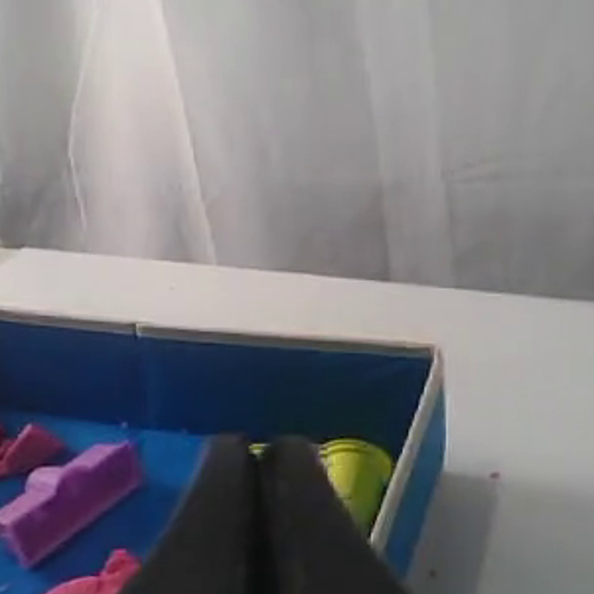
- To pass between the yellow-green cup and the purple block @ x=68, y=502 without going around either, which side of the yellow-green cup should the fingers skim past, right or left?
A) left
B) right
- A
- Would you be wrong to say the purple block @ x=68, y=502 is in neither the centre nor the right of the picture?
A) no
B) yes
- A
